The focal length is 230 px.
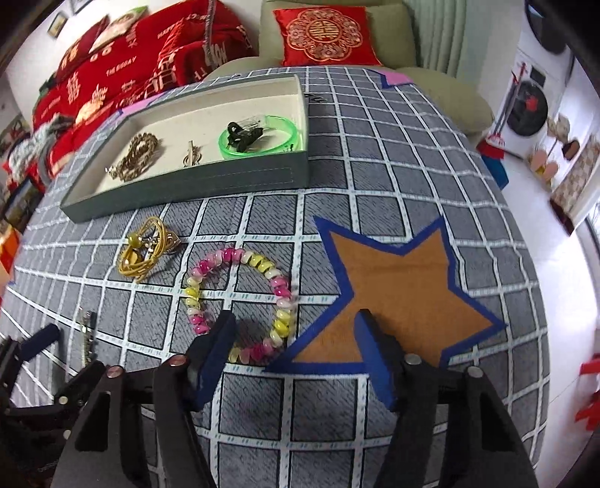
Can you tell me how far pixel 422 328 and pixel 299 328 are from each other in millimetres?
74

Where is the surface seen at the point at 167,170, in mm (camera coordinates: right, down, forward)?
(-130, -89, 202)

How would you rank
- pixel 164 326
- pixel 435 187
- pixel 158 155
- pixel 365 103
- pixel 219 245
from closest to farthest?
pixel 164 326
pixel 219 245
pixel 435 187
pixel 158 155
pixel 365 103

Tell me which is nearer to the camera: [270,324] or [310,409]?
[310,409]

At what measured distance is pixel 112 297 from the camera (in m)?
0.138

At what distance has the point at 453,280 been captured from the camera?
12.9 centimetres

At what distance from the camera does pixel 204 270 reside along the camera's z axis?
0.139 metres

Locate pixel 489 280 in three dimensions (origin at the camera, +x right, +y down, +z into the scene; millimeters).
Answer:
(147, 18, 126)

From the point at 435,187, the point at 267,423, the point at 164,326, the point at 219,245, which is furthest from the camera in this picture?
the point at 435,187

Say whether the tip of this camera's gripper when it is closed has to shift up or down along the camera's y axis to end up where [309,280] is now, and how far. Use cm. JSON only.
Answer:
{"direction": "up", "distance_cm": 2.2}

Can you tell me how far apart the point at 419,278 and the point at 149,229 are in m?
0.204

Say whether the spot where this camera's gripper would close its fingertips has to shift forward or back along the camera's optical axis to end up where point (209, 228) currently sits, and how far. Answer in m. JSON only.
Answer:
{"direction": "forward", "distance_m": 0.032}

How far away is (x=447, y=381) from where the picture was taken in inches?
2.46

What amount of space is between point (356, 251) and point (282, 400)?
0.100 metres

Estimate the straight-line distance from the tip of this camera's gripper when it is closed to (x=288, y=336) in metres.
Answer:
0.011

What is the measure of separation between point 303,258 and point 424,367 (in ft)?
0.312

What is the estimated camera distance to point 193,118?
0.261 meters

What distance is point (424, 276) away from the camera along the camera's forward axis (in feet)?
0.436

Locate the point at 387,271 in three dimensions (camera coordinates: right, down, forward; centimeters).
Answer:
(5.9, 0.9, 13.7)

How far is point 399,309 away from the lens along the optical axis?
0.407 ft

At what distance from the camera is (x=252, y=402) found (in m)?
0.104

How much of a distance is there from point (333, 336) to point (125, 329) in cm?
14.2

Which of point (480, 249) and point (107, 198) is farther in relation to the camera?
point (107, 198)

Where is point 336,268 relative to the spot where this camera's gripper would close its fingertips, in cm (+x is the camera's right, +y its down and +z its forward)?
(2.5, -2.9, 1.0)

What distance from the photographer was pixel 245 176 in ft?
0.527

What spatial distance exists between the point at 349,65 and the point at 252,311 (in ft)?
3.169

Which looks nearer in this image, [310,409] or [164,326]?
[310,409]
